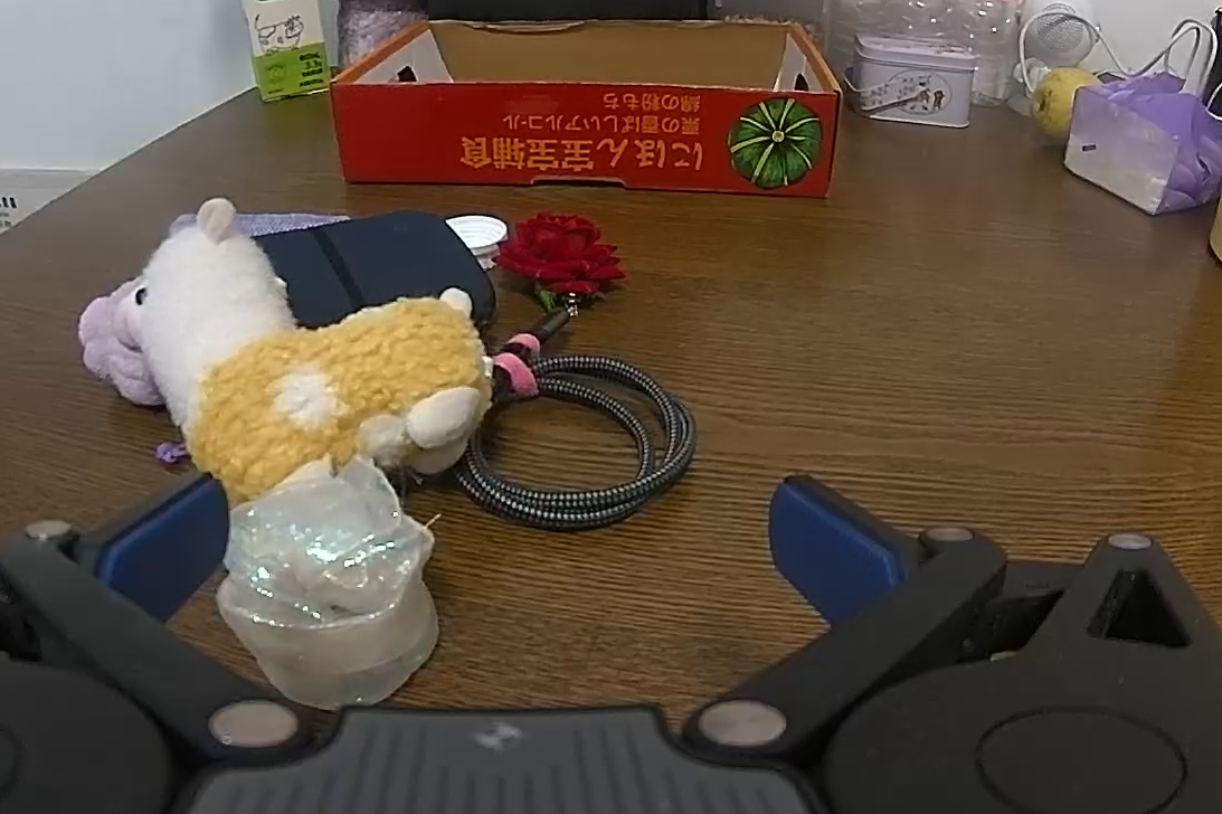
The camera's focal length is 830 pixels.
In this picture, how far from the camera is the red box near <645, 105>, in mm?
~487 mm.
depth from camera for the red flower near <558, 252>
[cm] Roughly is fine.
~39 cm.
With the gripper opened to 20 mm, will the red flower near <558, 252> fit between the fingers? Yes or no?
No.
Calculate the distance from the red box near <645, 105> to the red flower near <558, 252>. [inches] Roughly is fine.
~6 in.
